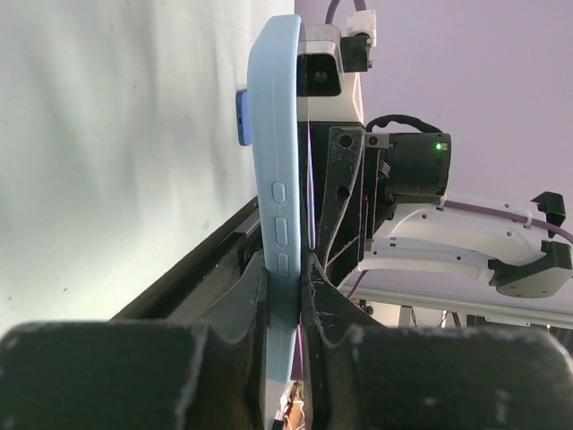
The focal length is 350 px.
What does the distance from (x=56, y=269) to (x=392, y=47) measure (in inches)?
28.24

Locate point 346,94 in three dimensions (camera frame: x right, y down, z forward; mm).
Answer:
(37, -81, 231)

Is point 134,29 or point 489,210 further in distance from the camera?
point 489,210

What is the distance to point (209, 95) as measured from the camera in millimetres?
377

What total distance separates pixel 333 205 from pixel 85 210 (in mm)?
161

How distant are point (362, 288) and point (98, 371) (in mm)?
910

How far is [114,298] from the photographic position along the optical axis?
0.26 metres

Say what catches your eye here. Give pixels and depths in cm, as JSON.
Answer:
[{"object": "case", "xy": [273, 143], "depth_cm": 10.0}]

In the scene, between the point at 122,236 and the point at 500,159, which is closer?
the point at 122,236

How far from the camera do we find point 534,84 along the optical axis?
668mm

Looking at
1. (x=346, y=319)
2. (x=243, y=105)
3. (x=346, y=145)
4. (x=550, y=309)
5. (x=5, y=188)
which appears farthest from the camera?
(x=550, y=309)

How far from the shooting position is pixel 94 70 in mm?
223

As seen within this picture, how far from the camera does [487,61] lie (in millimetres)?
676

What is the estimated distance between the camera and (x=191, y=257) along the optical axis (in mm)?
372

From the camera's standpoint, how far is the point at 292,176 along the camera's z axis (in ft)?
0.34

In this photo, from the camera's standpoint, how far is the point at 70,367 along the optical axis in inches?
1.24

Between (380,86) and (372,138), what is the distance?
551 mm

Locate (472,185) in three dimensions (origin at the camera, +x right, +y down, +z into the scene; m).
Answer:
(0.404, -0.071, 0.768)
